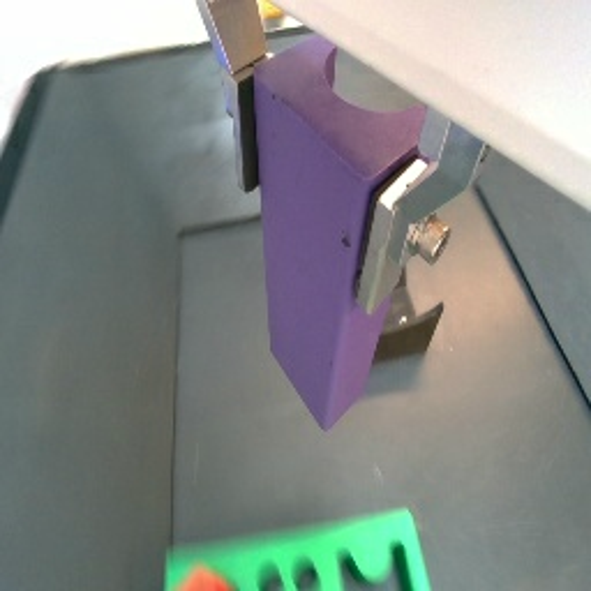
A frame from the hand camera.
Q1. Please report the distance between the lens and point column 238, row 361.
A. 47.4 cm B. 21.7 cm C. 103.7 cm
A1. A.

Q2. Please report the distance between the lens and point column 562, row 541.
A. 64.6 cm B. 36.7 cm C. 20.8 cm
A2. B.

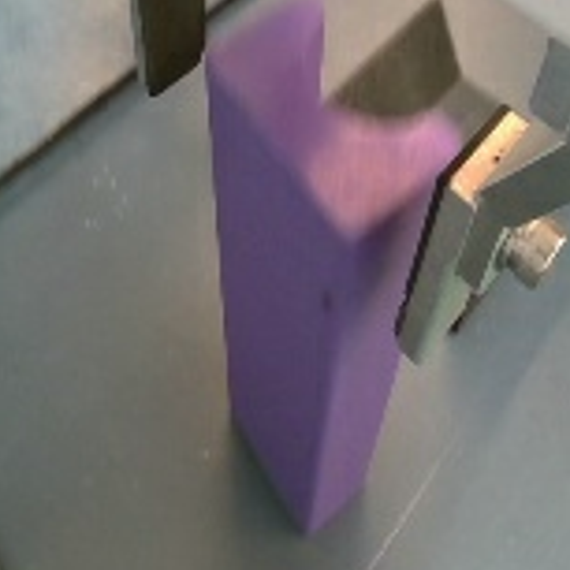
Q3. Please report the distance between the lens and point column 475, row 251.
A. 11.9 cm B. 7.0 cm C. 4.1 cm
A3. A.

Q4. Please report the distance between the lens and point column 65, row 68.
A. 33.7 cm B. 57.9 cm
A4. A.

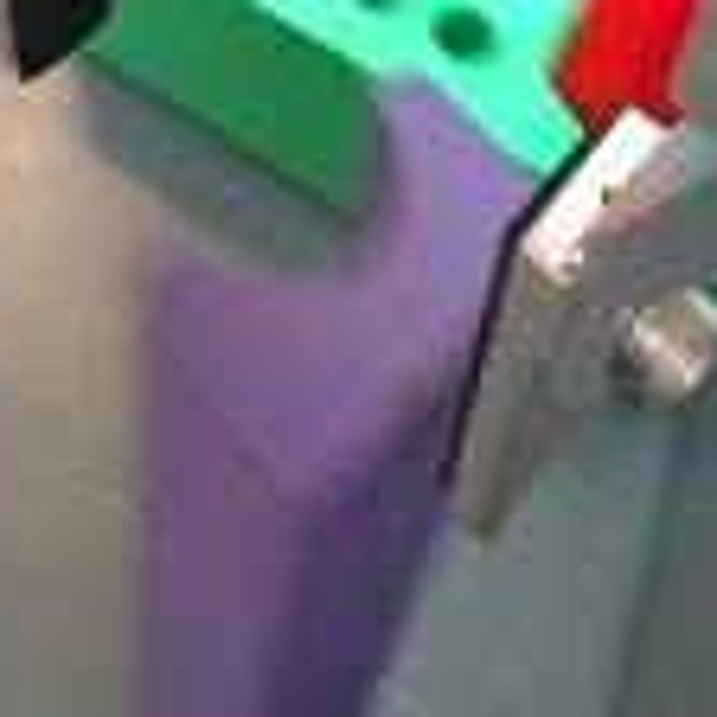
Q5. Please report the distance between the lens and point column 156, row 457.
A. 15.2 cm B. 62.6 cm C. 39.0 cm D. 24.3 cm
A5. A.

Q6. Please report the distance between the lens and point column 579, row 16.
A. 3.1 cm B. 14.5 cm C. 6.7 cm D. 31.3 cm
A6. D.

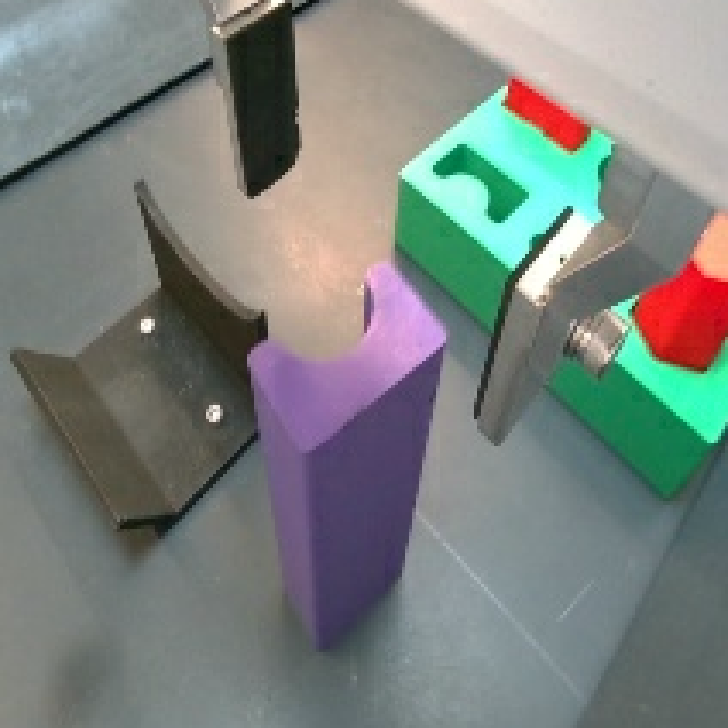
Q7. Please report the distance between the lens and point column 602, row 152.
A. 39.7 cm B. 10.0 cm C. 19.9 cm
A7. A.

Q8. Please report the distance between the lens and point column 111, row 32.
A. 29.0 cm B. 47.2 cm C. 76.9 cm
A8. B.

